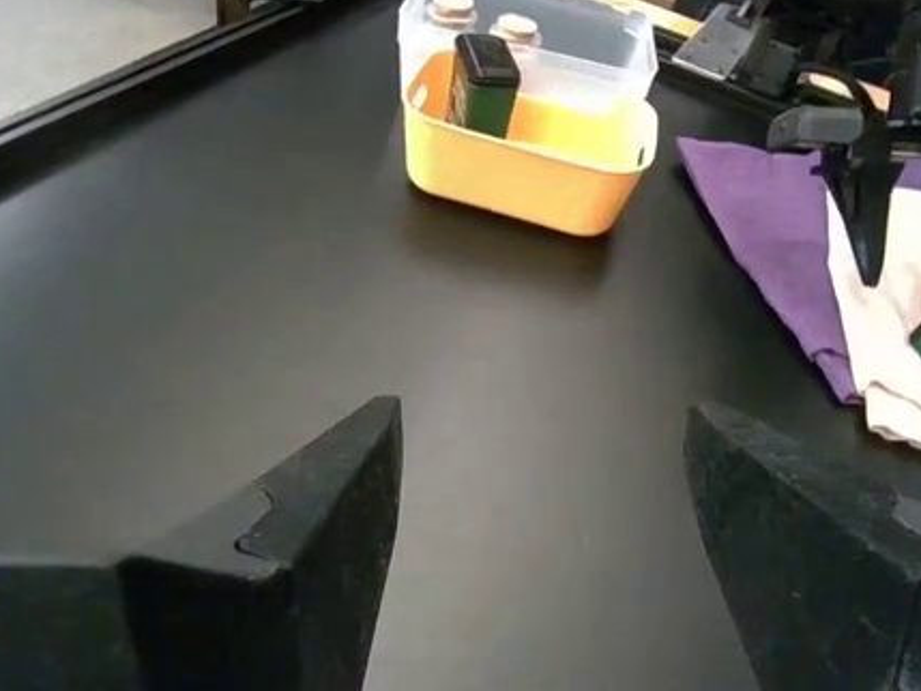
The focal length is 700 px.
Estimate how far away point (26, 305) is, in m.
0.334
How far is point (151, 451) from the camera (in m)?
0.292
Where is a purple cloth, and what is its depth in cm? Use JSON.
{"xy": [761, 189], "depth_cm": 51.1}
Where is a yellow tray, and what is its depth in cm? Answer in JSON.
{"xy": [550, 177], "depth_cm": 38.7}
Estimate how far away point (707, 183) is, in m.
0.499
